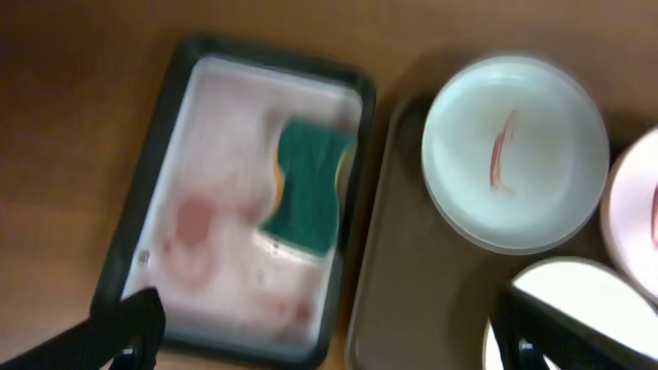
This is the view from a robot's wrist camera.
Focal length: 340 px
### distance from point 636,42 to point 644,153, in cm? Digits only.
16.4

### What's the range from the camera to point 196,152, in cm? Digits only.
31.5

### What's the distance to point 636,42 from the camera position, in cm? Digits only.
40.1

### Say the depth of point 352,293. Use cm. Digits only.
30.9

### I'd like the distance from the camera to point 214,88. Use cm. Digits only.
32.7

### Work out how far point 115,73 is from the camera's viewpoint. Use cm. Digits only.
32.9

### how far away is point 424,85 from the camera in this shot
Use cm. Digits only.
36.0

